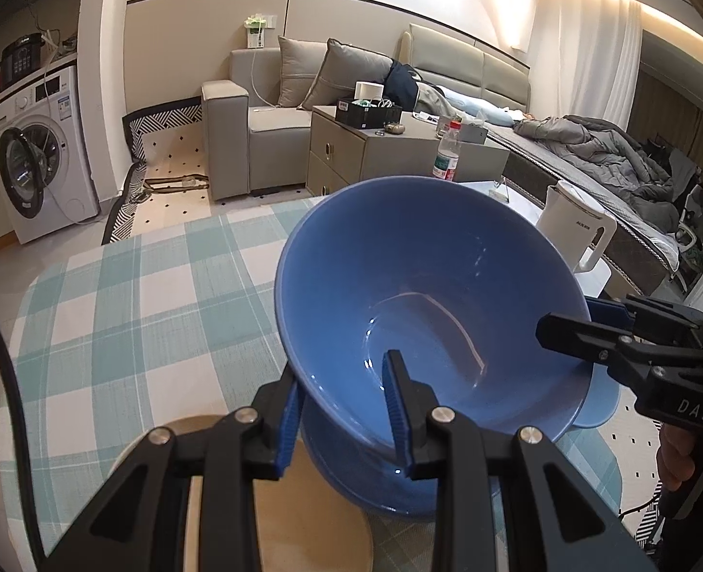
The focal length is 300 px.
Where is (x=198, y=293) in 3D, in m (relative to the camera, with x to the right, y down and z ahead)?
(-0.187, 0.009, 0.328)

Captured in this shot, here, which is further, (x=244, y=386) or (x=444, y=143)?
(x=444, y=143)

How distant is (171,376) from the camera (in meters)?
0.245

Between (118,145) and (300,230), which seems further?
(118,145)

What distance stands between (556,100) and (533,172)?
6.984ft

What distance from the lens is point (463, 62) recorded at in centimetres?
186.9

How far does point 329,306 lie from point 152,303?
0.902ft

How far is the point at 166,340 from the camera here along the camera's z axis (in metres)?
0.272

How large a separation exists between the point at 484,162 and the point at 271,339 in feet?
3.503

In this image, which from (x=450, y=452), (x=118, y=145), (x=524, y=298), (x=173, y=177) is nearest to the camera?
(x=450, y=452)

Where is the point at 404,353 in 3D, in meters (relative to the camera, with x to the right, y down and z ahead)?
(0.034, 0.042, 0.181)

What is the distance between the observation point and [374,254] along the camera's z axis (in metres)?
0.182

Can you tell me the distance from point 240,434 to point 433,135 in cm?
101.3

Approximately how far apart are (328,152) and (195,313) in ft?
2.609

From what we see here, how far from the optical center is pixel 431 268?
0.198 meters

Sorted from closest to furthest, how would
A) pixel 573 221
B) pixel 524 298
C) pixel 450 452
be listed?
pixel 450 452 → pixel 524 298 → pixel 573 221

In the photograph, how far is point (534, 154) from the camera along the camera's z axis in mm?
1284

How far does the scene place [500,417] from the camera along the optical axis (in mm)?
135

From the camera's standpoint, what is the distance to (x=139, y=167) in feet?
4.593

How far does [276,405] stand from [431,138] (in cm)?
93.3

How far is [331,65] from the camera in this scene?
119.8cm

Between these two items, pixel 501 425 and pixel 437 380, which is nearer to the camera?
pixel 501 425

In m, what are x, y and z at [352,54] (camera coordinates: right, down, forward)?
(0.012, -1.182, 1.173)
